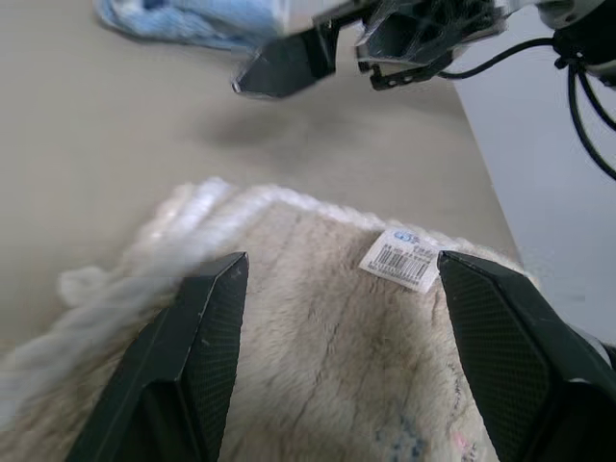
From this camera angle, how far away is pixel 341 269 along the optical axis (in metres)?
0.126

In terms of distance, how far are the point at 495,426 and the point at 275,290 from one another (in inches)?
2.61

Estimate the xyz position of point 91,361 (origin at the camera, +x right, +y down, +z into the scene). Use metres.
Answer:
(-0.049, 0.029, 0.085)

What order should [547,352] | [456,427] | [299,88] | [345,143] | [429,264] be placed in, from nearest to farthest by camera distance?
[547,352], [456,427], [429,264], [299,88], [345,143]

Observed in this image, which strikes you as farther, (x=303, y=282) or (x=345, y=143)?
(x=345, y=143)

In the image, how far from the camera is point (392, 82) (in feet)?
0.624

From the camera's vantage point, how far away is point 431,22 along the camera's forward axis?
14.2 cm

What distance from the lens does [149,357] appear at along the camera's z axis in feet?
0.202

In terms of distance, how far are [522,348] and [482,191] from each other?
24.1 centimetres

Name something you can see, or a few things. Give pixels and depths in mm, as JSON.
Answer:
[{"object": "white label", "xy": [400, 260], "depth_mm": 130}]

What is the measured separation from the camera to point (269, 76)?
0.182 m

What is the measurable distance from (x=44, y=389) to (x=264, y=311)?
2.12 inches

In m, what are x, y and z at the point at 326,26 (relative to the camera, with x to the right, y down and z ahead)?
(0.010, -0.108, 0.197)

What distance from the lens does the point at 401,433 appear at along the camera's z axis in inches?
3.58

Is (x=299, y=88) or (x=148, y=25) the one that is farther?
(x=148, y=25)

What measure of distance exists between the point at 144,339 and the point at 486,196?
0.268 m

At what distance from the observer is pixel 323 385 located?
9.5 centimetres

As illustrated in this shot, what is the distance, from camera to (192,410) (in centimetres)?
6.2
